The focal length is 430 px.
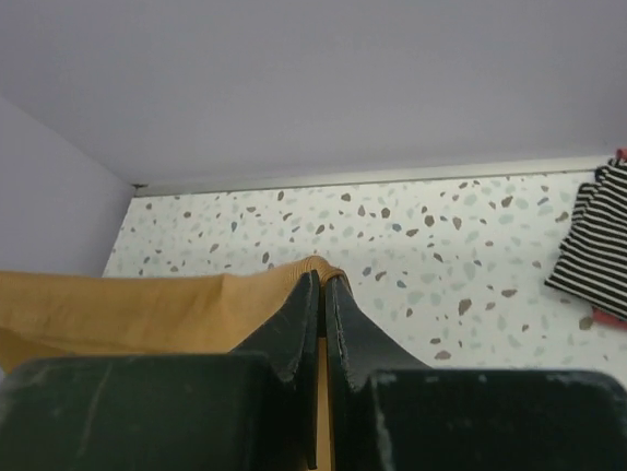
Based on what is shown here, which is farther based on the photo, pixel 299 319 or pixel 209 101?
pixel 209 101

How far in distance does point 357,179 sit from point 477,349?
33.0 centimetres

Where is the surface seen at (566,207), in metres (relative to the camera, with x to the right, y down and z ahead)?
(0.340, -0.038, 0.563)

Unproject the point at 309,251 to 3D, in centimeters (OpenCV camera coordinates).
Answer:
(-0.6, 2.6, 69.9)

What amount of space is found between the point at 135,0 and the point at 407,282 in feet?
1.623

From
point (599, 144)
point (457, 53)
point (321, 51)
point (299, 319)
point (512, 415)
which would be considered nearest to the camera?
point (512, 415)

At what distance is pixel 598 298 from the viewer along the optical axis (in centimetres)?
47.2

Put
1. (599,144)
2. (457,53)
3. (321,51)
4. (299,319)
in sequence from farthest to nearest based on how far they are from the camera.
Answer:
(599,144)
(321,51)
(457,53)
(299,319)

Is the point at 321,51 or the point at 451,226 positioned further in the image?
the point at 451,226

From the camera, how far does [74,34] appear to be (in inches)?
22.49

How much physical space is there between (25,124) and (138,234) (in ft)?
0.913

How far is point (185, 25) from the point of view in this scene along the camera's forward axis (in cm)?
52.2

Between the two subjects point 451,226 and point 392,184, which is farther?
point 392,184

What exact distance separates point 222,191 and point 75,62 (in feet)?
1.046

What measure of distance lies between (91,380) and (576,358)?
57.1 centimetres

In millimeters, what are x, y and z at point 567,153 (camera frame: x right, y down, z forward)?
(358, -116, 589)

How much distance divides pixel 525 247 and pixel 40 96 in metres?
0.799

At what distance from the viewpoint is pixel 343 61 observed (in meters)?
0.526

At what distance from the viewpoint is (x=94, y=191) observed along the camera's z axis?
91.4 centimetres

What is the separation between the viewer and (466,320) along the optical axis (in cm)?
55.5

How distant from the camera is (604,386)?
32mm

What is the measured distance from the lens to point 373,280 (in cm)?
63.3

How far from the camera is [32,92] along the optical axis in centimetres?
71.7
